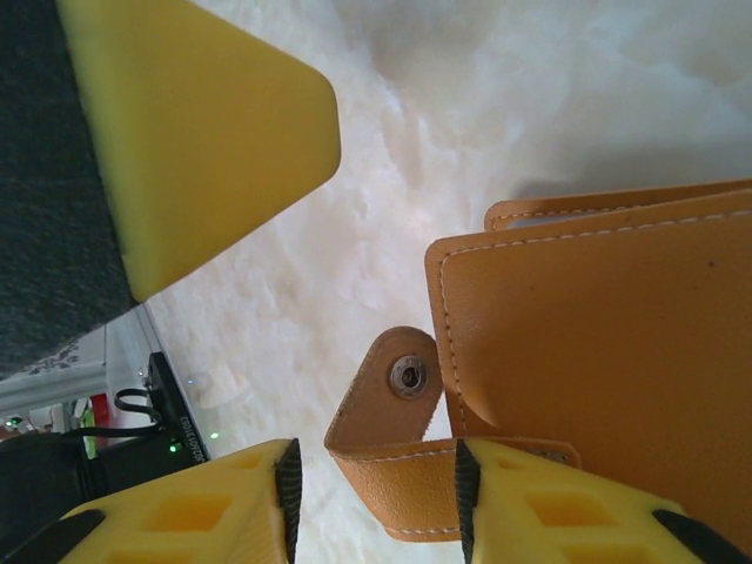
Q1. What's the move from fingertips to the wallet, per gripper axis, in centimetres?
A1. right by 4 centimetres / up by 3 centimetres / forward by 0 centimetres

